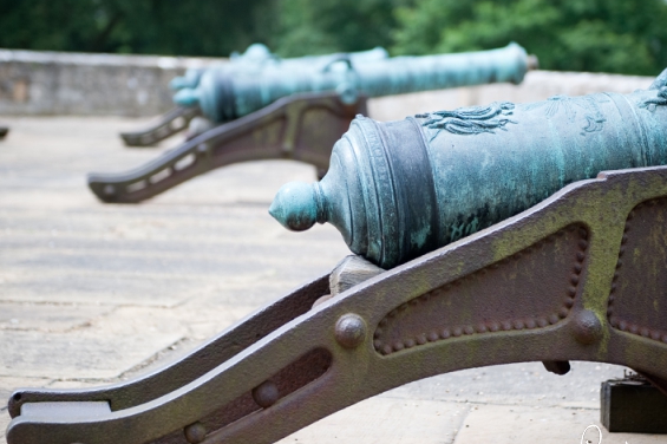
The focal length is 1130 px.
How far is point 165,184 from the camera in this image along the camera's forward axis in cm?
775

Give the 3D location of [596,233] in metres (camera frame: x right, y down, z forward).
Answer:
(0.58, 0.02, 2.48)

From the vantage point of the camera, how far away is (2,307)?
4474mm

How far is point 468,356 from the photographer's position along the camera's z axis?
2.50 metres

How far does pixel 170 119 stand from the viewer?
446 inches

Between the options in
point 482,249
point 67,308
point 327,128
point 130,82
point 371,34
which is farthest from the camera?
point 371,34

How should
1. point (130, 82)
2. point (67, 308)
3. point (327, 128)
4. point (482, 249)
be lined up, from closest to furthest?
1. point (482, 249)
2. point (67, 308)
3. point (327, 128)
4. point (130, 82)

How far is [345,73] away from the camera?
7.90 m

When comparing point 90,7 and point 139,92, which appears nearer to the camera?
point 139,92

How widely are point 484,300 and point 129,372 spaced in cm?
144

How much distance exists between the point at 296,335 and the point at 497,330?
45 cm

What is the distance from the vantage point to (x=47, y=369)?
3548 millimetres

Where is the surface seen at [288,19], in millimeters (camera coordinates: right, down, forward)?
(-1788, -8069, 44691)

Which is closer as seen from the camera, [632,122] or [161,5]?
[632,122]

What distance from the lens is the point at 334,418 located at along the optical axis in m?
3.20

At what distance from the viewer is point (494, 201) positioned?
259cm

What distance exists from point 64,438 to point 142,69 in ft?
48.0

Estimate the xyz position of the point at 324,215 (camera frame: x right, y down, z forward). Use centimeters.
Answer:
(-2, -2, 267)

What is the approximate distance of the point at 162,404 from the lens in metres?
2.45

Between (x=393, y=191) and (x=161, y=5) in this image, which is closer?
(x=393, y=191)

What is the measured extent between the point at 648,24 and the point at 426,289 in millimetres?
23515

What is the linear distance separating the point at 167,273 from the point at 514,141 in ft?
9.88

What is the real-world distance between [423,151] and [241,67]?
19.2ft
